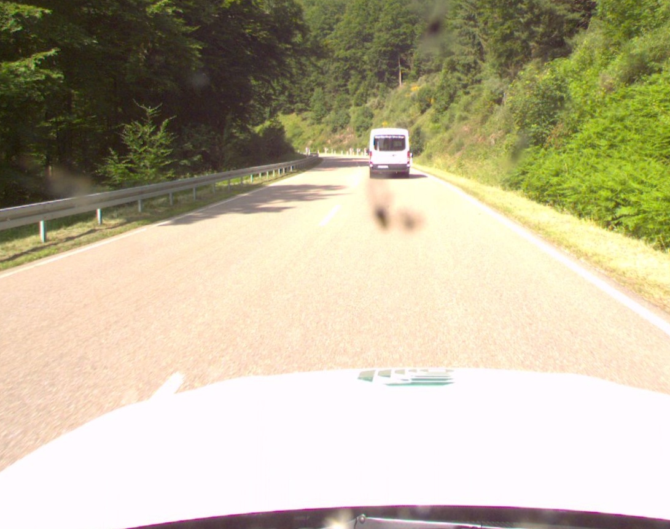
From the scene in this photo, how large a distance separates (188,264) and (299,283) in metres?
2.14

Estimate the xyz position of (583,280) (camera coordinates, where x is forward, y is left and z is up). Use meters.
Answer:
(6.55, -2.79, -0.18)

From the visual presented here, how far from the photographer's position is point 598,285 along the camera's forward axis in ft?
20.9

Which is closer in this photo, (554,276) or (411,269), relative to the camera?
(554,276)

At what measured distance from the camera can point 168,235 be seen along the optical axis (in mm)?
11584

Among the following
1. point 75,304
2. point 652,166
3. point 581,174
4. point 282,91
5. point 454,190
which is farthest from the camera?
point 282,91

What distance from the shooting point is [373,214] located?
1352 centimetres

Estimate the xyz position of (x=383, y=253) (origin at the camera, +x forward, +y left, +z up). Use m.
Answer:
(8.71, -0.73, 0.18)

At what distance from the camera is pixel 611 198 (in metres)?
12.5

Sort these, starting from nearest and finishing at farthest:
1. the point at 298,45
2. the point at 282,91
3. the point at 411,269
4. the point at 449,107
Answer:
1. the point at 411,269
2. the point at 298,45
3. the point at 282,91
4. the point at 449,107

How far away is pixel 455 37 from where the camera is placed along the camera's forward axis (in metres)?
64.9

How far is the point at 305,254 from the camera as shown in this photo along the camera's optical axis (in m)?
8.78

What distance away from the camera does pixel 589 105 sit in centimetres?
2052

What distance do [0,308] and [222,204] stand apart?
11.3 meters

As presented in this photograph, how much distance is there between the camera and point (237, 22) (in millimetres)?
40964

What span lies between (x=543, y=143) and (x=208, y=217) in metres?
12.9

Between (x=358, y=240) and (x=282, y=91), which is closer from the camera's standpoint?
(x=358, y=240)

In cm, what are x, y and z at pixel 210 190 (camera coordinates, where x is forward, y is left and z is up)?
(2335, 464, 286)

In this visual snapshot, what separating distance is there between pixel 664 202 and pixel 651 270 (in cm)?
359

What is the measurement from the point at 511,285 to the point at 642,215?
5.42m

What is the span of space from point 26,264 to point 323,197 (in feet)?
33.8

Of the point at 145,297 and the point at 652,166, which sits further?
the point at 652,166

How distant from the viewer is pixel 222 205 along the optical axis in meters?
17.1
